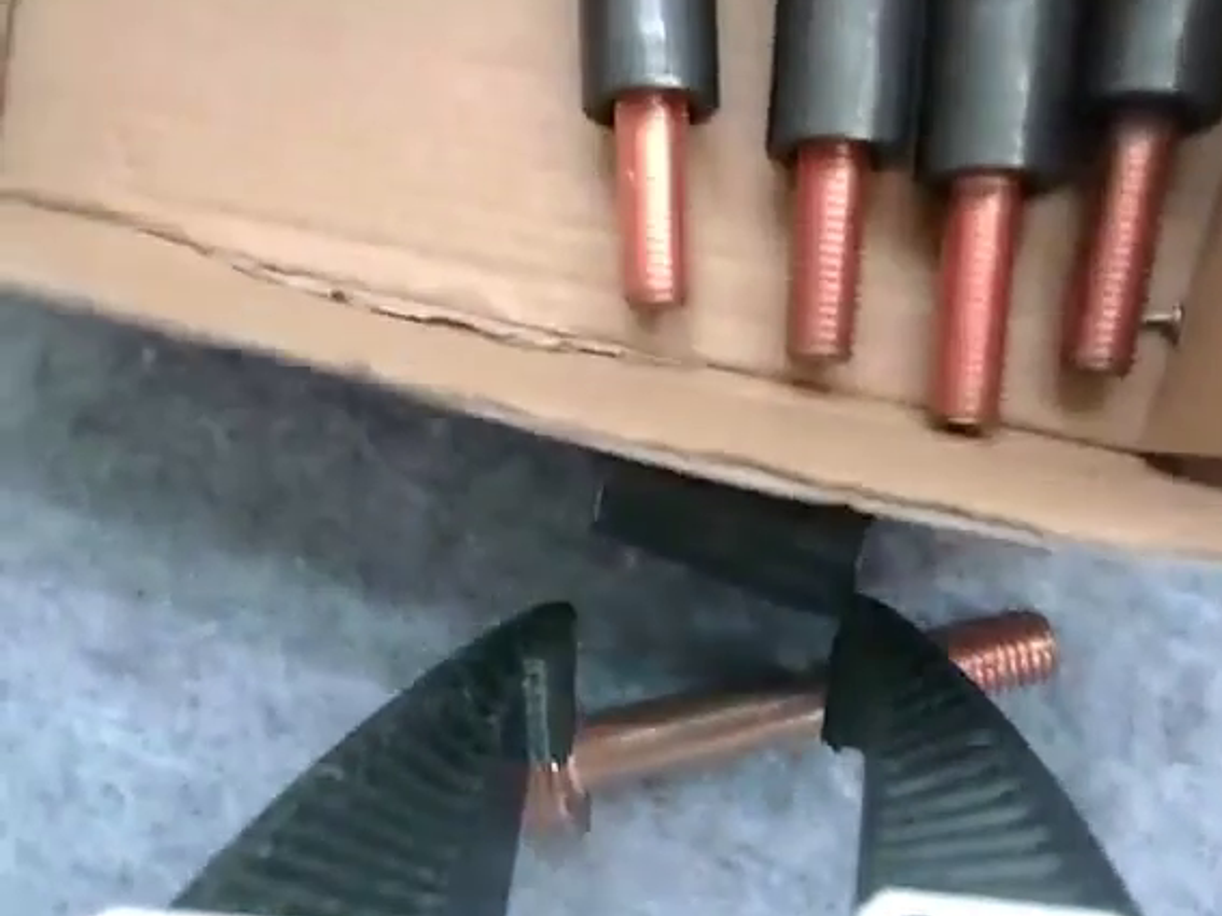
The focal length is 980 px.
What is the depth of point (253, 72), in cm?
14.4
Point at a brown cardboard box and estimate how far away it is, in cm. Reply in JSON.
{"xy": [313, 149], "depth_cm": 14.3}
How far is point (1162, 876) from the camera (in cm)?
13.3
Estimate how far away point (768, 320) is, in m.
0.135
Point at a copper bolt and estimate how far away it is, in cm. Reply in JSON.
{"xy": [830, 171], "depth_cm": 12.3}
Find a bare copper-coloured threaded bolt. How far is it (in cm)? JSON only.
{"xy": [1123, 242], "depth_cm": 12.3}
